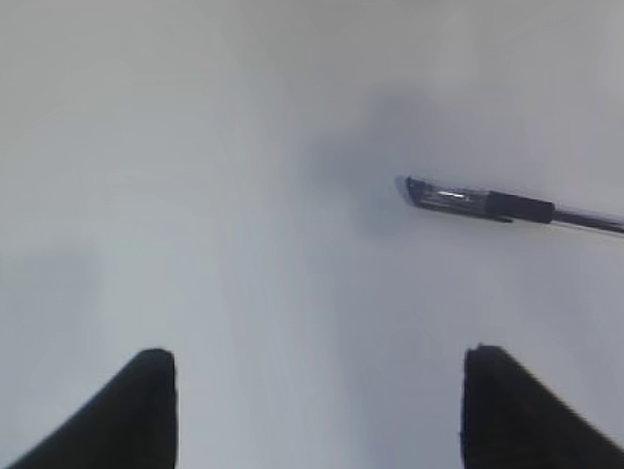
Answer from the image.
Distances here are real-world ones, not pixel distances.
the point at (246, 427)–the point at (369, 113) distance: 15.4cm.
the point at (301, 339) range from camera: 32.0cm.
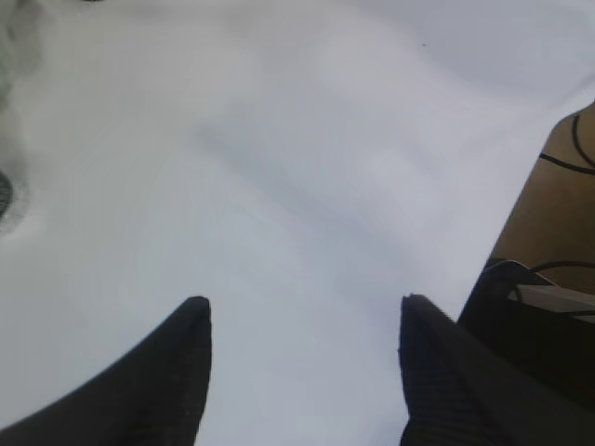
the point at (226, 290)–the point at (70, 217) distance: 15.9cm.
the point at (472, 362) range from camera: 8.5cm.
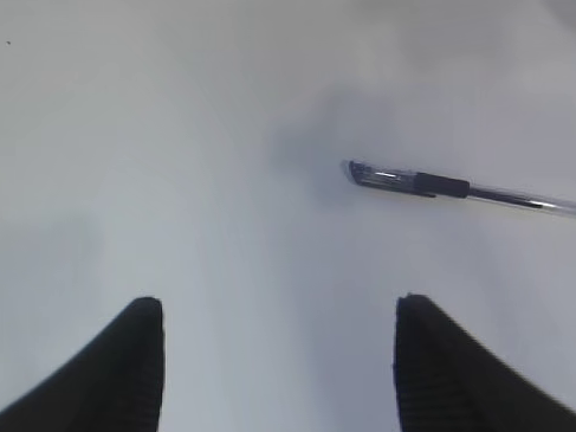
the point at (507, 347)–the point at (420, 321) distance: 24.4cm.
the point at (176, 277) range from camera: 31.9cm.
